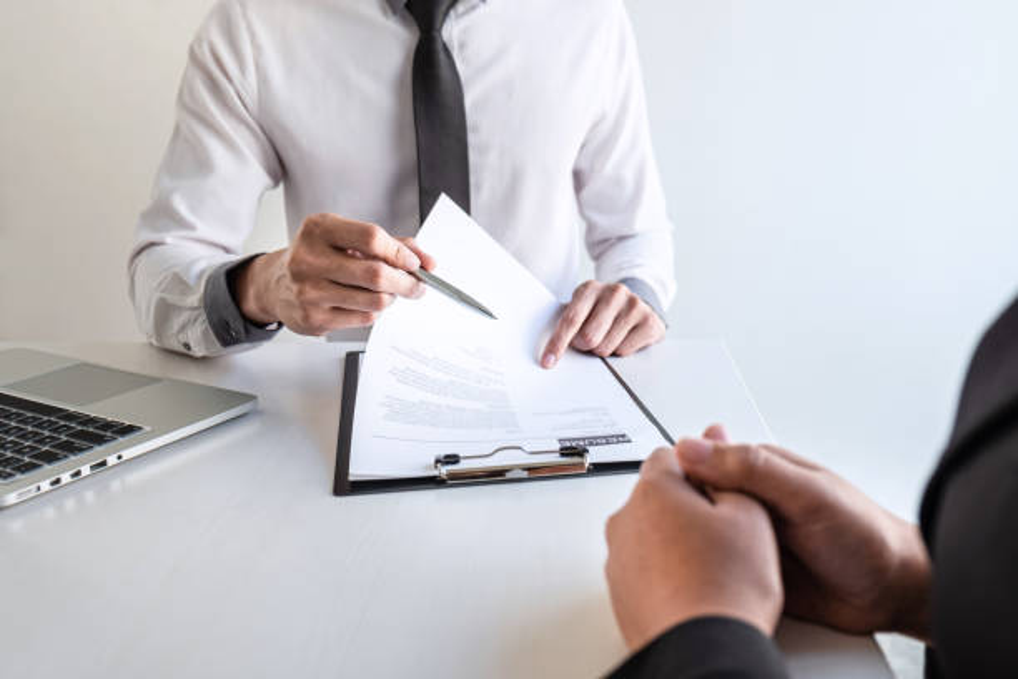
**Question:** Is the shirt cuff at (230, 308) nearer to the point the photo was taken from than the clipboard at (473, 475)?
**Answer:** no

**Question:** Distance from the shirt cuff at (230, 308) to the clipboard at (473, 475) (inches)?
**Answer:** roughly 11.7 inches

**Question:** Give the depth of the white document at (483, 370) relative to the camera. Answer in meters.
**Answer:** That's 0.752 meters.

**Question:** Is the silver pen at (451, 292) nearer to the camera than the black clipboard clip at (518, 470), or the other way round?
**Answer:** That's the black clipboard clip.

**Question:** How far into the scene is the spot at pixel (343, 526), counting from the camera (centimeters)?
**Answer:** 59.1 centimeters.

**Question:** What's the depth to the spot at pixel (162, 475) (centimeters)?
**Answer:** That's 64.7 centimeters.

